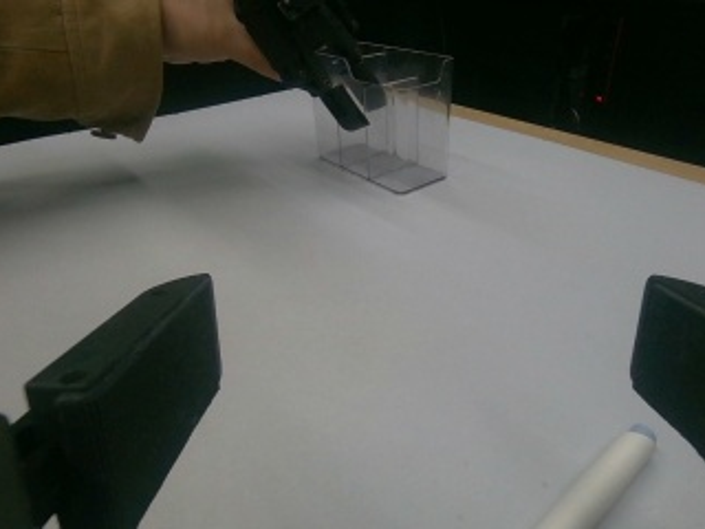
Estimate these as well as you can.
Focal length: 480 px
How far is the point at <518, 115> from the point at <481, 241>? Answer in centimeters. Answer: 161.6 cm
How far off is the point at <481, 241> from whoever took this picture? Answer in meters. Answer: 0.335 m
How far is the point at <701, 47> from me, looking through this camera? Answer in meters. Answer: 1.501 m
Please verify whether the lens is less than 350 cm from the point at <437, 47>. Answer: Yes
